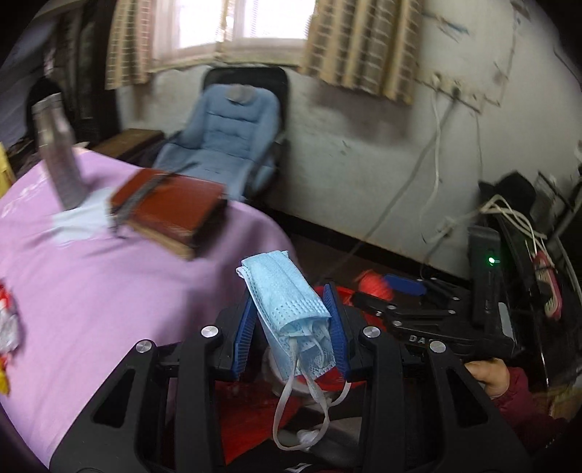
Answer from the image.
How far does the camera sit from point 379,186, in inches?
37 inches
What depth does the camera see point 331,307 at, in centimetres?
10 centimetres
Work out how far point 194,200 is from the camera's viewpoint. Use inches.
8 inches
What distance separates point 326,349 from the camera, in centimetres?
10 centimetres
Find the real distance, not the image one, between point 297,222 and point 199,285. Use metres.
1.09 metres
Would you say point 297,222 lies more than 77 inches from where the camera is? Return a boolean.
false
